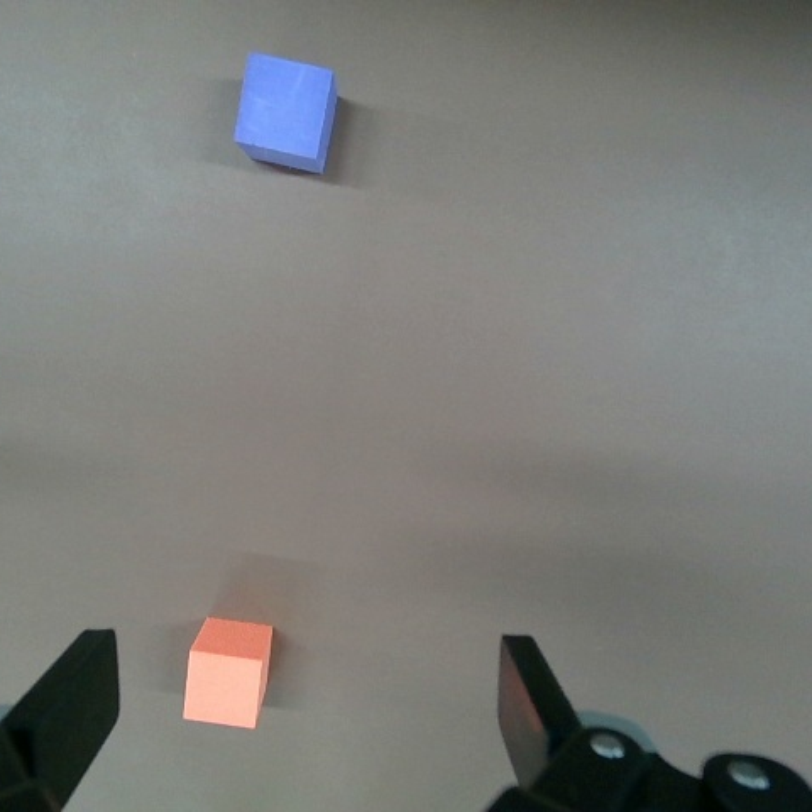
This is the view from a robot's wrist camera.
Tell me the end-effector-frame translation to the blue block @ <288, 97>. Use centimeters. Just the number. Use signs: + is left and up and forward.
(3.4, 24.0, 31.6)

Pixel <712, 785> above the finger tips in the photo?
no

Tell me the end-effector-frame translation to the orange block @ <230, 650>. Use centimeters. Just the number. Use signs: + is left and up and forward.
(9.1, -18.2, 35.7)

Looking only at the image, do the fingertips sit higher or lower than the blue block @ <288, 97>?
lower

